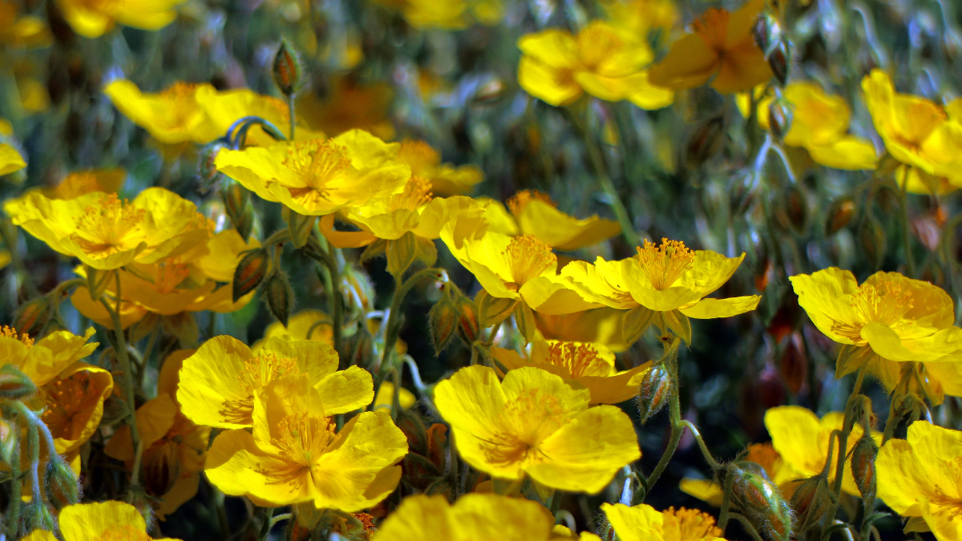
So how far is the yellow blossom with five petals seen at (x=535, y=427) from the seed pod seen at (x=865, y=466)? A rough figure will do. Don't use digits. four centimetres
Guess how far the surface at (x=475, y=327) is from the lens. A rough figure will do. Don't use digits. seventeen centimetres
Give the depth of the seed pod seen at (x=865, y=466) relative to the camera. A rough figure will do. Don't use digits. sixteen centimetres
